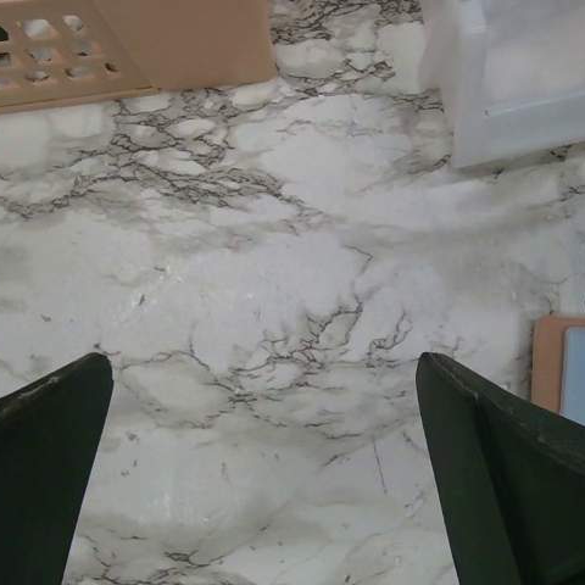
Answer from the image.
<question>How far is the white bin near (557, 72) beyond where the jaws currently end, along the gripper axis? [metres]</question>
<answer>about 0.196 metres</answer>
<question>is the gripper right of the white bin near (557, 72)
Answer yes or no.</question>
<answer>no</answer>
